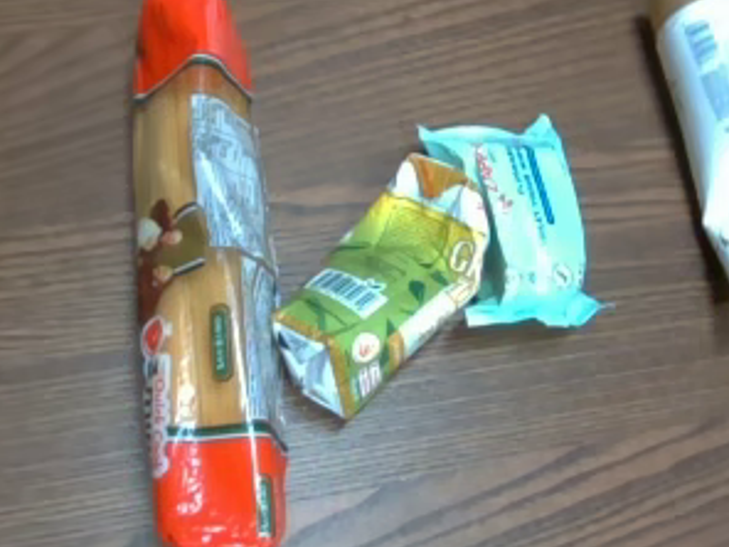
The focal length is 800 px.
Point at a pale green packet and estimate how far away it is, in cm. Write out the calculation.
Position in the image: (535, 264)
Edge pixels: (488, 129), (536, 318)
Apparent size = √((536 - 488)² + (318 - 129)²) = 195 px
Actual size ≈ 10.3 cm
Depth = focal length × actual size / apparent size = 800 × 10.3 / 195 = 42.3 cm
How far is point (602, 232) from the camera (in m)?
0.441
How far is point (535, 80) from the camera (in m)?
0.467
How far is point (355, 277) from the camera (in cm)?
37.5
